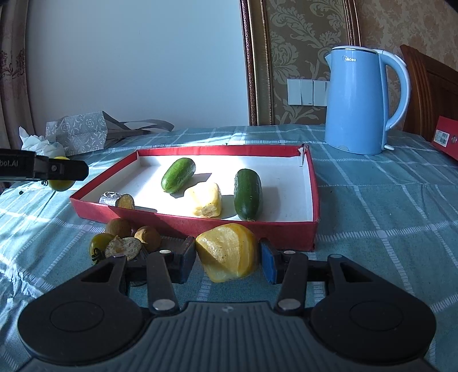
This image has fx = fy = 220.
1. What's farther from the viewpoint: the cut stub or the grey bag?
Looks like the grey bag.
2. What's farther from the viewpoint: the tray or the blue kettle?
Looks like the blue kettle.
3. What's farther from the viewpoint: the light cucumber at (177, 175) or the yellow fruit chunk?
Looks like the light cucumber.
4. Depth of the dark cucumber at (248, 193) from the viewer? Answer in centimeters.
It's roughly 22.6cm from the lens.
